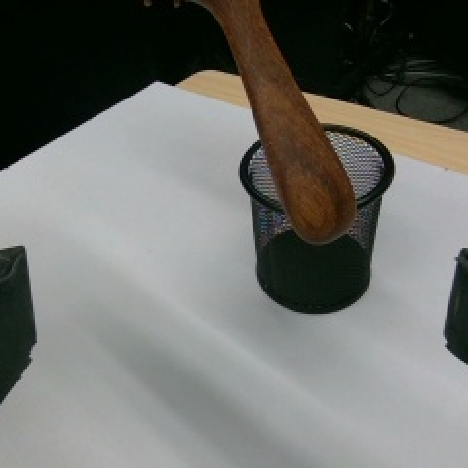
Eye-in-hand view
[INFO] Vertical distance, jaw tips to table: 171 mm.
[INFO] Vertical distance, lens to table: 254 mm.
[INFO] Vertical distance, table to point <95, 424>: 0 mm.
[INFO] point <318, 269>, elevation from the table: 44 mm.
